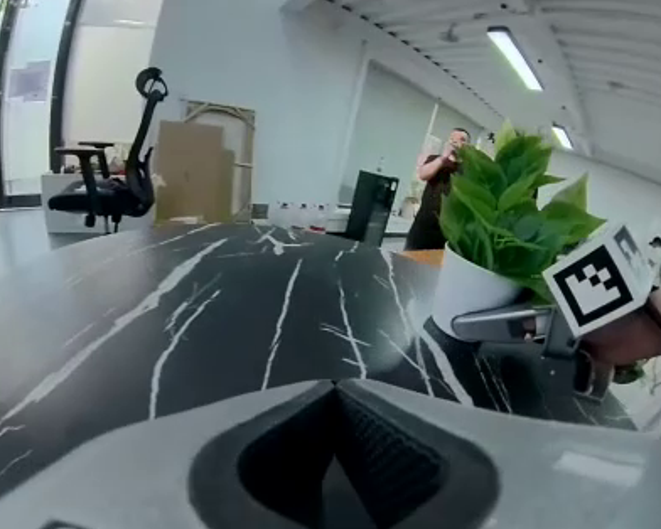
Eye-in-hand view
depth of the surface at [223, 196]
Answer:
About 2.49 meters from the camera.
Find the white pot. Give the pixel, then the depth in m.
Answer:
[478, 288], 0.25 meters
